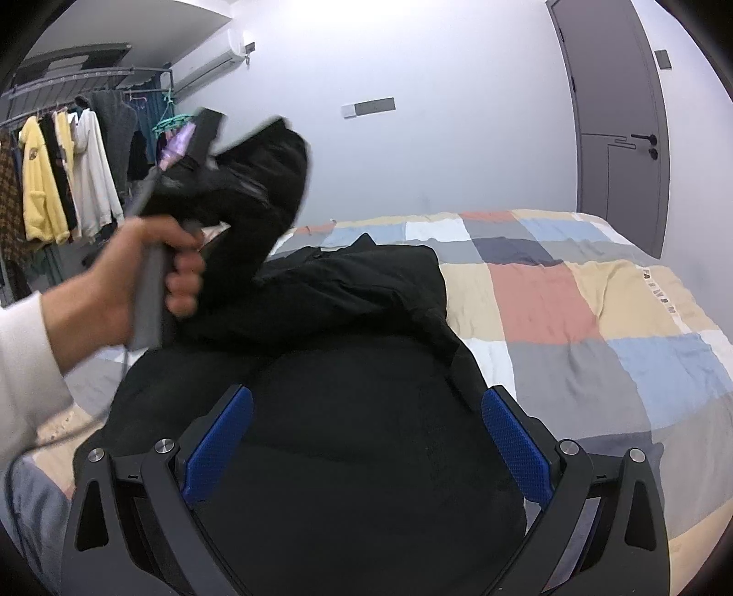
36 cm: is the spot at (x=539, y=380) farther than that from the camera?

nope

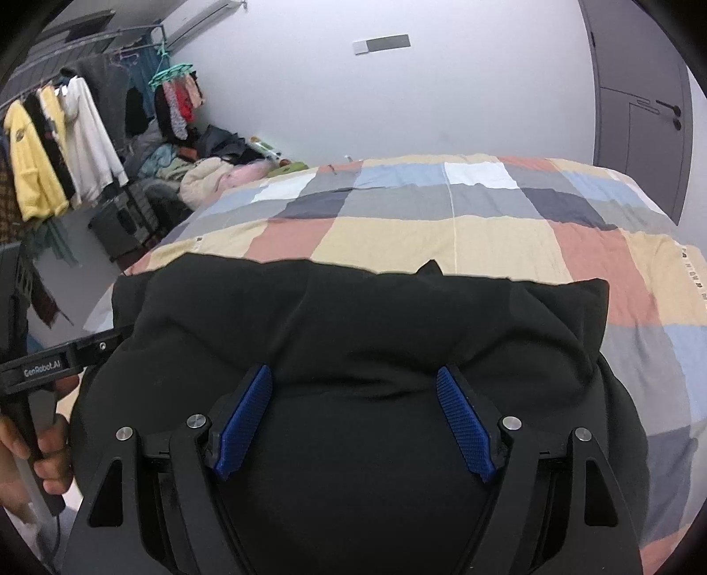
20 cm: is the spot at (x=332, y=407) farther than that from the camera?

nope

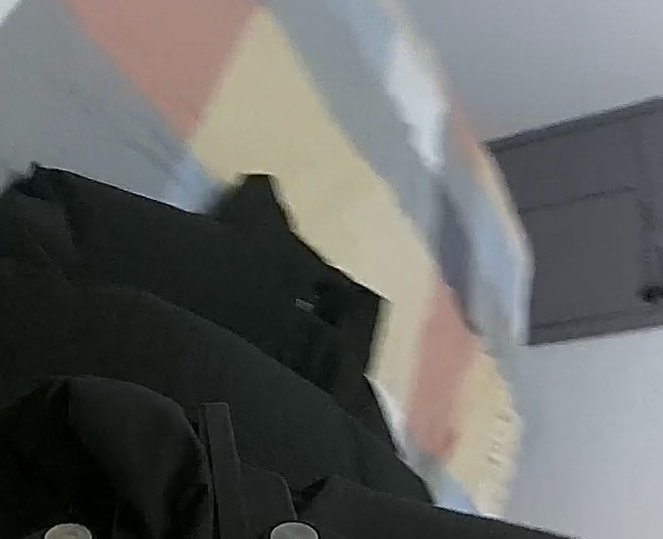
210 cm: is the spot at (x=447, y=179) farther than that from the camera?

nope

